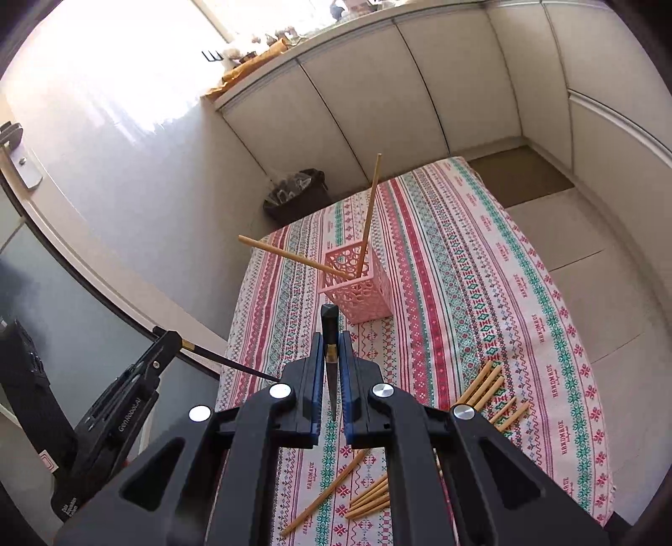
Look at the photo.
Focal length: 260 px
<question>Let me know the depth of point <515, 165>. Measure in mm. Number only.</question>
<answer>835</answer>
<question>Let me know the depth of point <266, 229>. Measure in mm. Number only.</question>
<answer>999</answer>
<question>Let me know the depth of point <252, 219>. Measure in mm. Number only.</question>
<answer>926</answer>
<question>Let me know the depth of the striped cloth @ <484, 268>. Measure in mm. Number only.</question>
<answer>340</answer>
